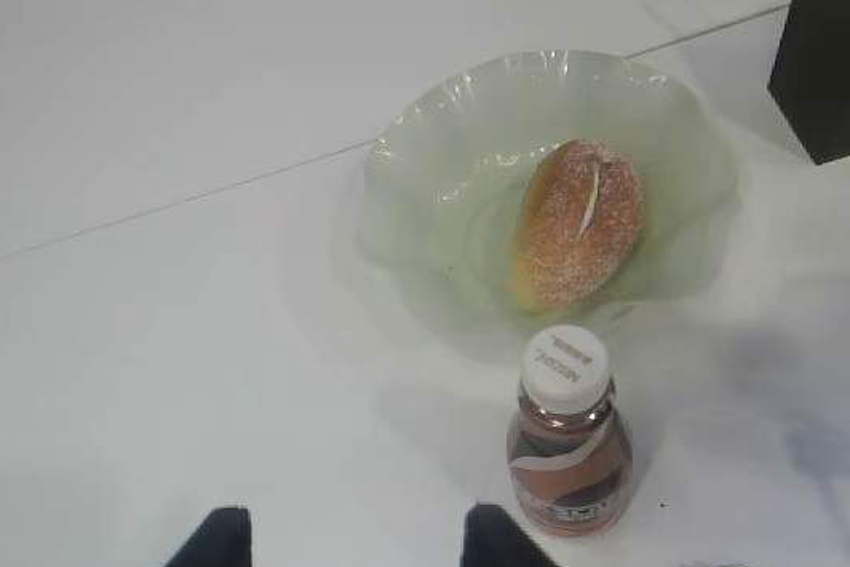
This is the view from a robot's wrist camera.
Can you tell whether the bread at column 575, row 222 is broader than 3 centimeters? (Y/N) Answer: Y.
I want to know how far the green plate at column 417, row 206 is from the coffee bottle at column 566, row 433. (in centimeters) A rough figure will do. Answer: 25 centimeters.
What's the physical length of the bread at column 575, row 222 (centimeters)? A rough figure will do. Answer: 10 centimeters.
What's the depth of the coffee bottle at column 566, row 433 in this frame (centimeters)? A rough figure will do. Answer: 31 centimeters.
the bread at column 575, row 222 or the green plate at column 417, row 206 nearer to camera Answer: The bread.
